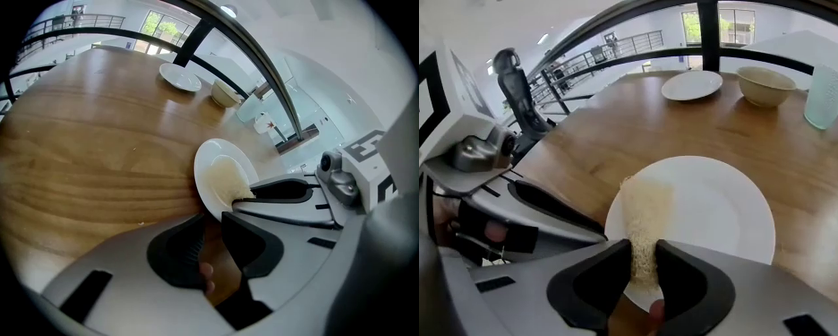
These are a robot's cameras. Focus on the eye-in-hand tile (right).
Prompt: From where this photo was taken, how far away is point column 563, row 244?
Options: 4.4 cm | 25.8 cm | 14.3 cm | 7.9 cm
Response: 7.9 cm

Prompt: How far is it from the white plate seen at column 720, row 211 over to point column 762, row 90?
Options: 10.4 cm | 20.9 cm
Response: 20.9 cm

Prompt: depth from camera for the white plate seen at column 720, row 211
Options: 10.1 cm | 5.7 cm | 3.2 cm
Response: 10.1 cm

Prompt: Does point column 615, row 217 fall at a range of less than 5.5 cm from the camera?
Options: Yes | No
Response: No

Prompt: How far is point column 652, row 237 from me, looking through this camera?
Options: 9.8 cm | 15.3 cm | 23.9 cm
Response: 9.8 cm

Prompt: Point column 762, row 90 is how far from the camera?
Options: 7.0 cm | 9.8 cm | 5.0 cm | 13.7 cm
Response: 13.7 cm

